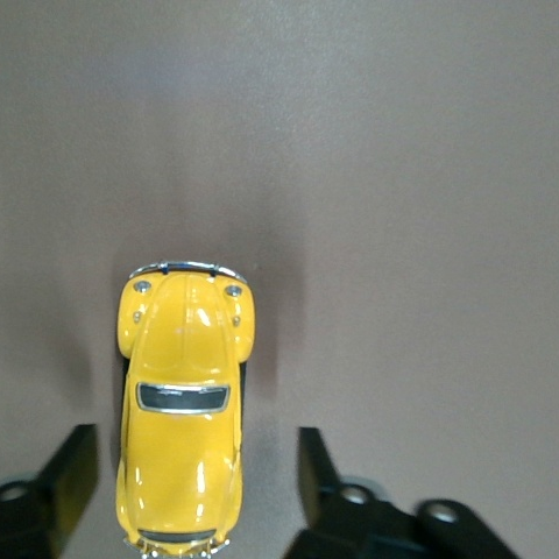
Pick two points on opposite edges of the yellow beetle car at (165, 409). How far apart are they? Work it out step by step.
Actual span ≈ 3.8 cm
Edges: (123, 409), (242, 409)
Span in pixels = 242 - 123 = 119 px
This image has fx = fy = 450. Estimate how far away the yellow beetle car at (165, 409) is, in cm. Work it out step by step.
Distance = focal length * actual span / span in pixels = 450 * 3.8 / 119 = 14.4 cm
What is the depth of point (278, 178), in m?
0.163
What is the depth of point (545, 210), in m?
0.174
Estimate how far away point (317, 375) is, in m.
0.175
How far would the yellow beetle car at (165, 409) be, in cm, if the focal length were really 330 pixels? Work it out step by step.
Distance = focal length * actual span / span in pixels = 330 * 3.8 / 119 = 10.5 cm
